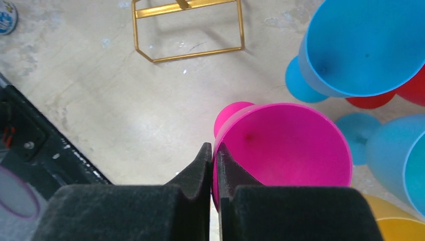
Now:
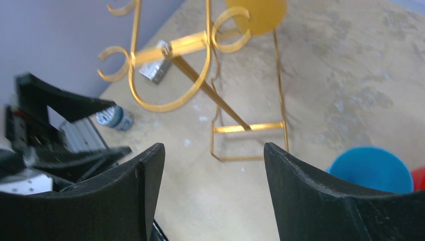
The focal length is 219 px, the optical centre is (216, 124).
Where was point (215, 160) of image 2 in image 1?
[147, 62]
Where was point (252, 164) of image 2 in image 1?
[196, 62]
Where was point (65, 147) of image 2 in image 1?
out of view
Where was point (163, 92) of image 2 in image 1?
out of view
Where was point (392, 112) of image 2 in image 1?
out of view
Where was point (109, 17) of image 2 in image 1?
out of view
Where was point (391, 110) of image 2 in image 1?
out of view
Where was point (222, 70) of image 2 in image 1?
out of view
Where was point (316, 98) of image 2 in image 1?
out of view
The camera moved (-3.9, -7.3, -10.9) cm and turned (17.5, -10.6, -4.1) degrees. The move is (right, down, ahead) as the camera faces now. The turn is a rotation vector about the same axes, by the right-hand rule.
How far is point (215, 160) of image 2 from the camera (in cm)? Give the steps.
Same point in image 1: (147, 62)
Lens distortion: small
Without the rotation = (147, 62) rotated by (-17.5, 10.6, 4.1) degrees = (193, 129)
Parallax in y = 129 − 160 = -31 px
Pixels from centre = 129 − 124 = 5 px
Depth = (focal length × move down − pixels from centre × move ahead) ÷ parallax = (219 × (-7.3) − 5 × (-10.9)) ÷ (-31) = (-1598.7 − (-54.5)) ÷ (-31) = -1544.2 ÷ (-31) = 49.8 cm
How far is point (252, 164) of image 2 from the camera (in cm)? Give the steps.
Same point in image 1: (196, 62)
Lens distortion: small
Without the rotation = (196, 62) rotated by (-17.5, 10.6, 4.1) degrees = (239, 131)
Parallax in y = 131 − 164 = -33 px
Pixels from centre = 131 − 124 = 7 px
Depth = (focal length × move down − pixels from centre × move ahead) ÷ parallax = (219 × (-7.3) − 7 × (-10.9)) ÷ (-33) = (-1598.7 − (-76.3)) ÷ (-33) = -1522.4 ÷ (-33) = 46.1 cm
